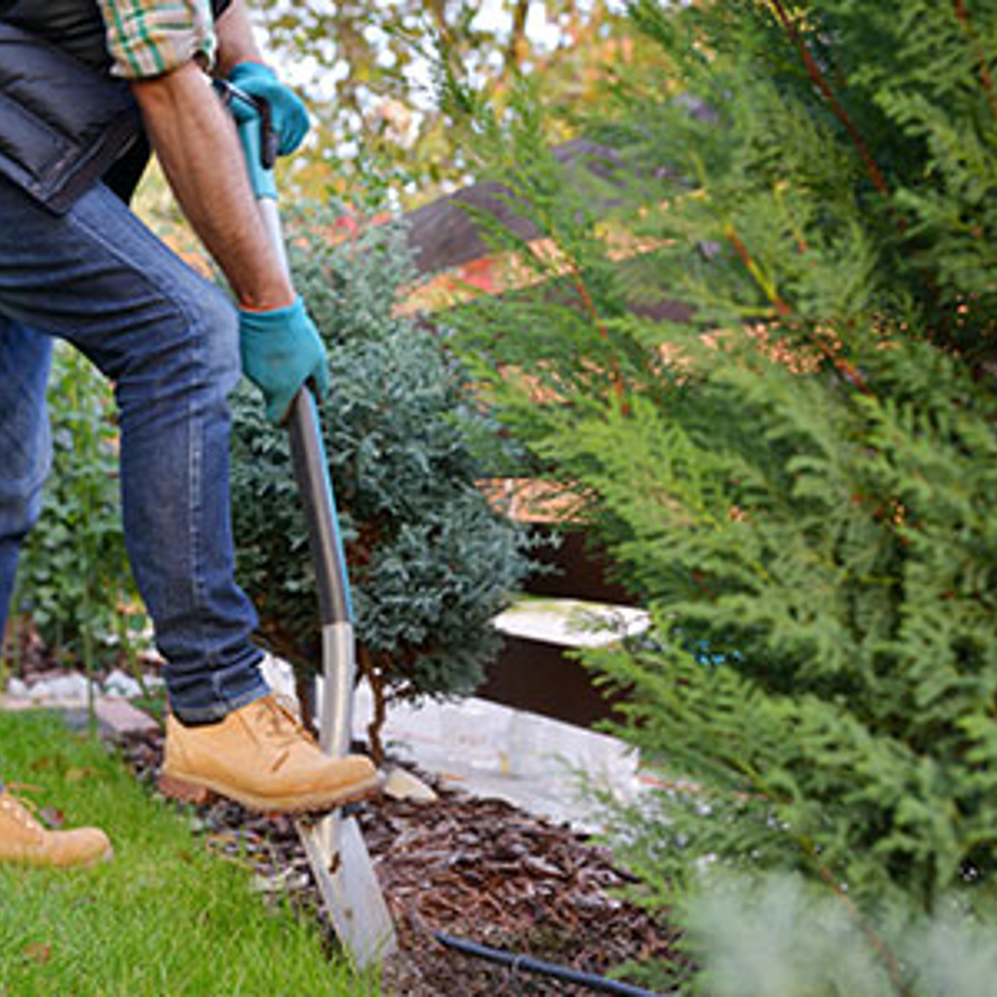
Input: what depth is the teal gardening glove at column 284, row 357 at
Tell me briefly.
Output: Estimated at 2.16m.
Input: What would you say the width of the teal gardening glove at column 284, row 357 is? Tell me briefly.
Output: Maybe 0.11m.
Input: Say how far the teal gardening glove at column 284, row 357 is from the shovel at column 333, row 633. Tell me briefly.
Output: Around 0.37m, point to point.
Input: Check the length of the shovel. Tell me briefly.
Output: Roughly 1.13m at its longest.
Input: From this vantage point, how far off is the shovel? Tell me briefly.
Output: Around 2.16m.
